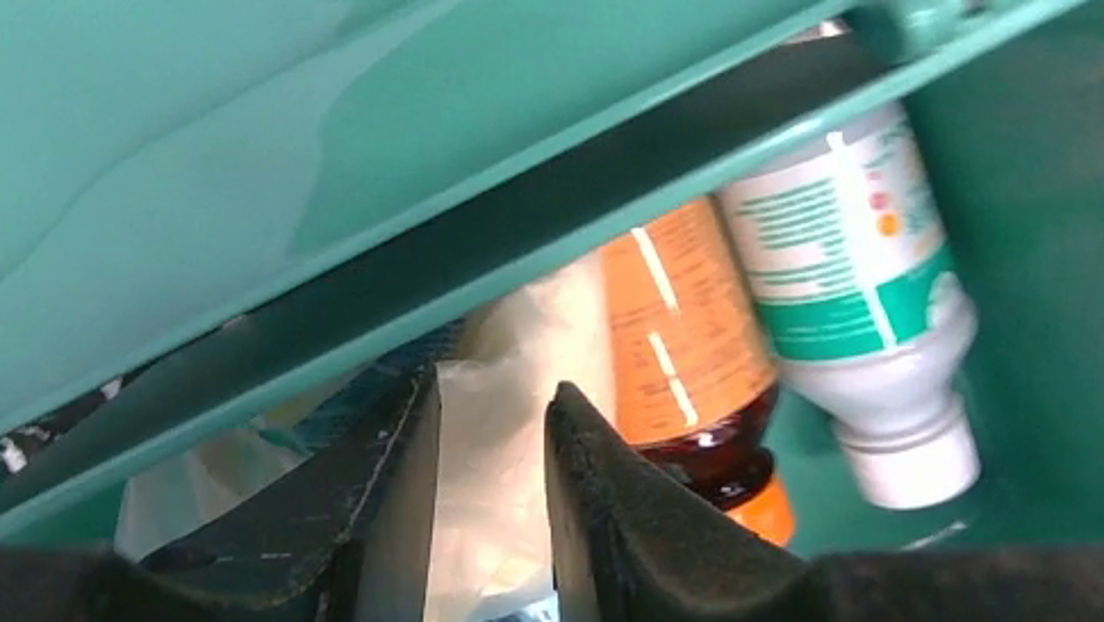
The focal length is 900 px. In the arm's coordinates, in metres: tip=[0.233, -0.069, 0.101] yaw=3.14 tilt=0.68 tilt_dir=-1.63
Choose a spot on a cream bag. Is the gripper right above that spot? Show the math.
Cream bag: pixel (497, 354)
Going straight down, the gripper lands at: (485, 383)
Gap right in the image ≈ 0.002 m
Gap up in the image ≈ 0.005 m
Image right, in the arm's axes = (cos(yaw), sin(yaw)) = (cos(3.14), sin(3.14)) = (-1.000, 0.002)
Image up, in the arm's axes = (-sin(yaw), cos(yaw)) = (-0.002, -1.000)
Move = gap right × image right + gap up × image up = 0.002 × (-1.000, 0.002) + 0.005 × (-0.002, -1.000) = (-0.002, -0.005) m
Target = tip + move = (0.233, -0.069) + (-0.002, -0.005) = (0.231, -0.074) m
Length of the move = √((-0.002)² + (-0.005)²) = 0.005 m
Lined up (within 0.02 m)? 0.005 < 0.02, so yes
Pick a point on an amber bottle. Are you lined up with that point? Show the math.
Amber bottle: pixel (684, 340)
Going straight down, the gripper lands at: (485, 383)
Gap right in the image ≈ 0.042 m
Gap up in the image ≈ 0.000 m
Image right, in the arm's axes = (cos(yaw), sin(yaw)) = (cos(3.14), sin(3.14)) = (-1.000, 0.002)
Image up, in the arm's axes = (-sin(yaw), cos(yaw)) = (-0.002, -1.000)
Move = gap right × image right + gap up × image up = 0.042 × (-1.000, 0.002) + 0.000 × (-0.002, -1.000) = (-0.042, 0.000) m
Target = tip + move = (0.233, -0.069) + (-0.042, 0.000) = (0.191, -0.069) m
Length of the move = √((-0.042)² + 0.000²) = 0.042 m
Lined up (within 0.02 m)? 0.042 ≥ 0.02, so no
